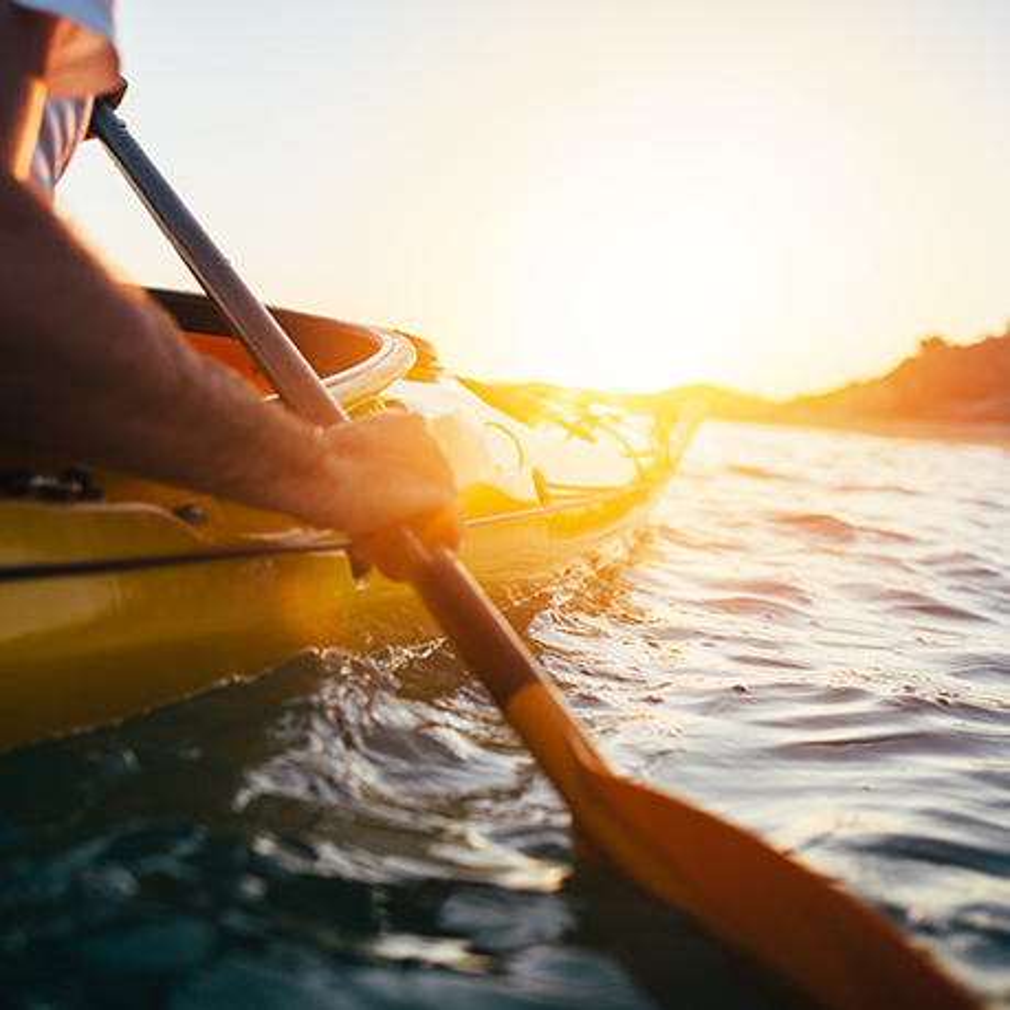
The z-distance from the camera to the paddle shaft at (317, 410) is 678 millimeters.
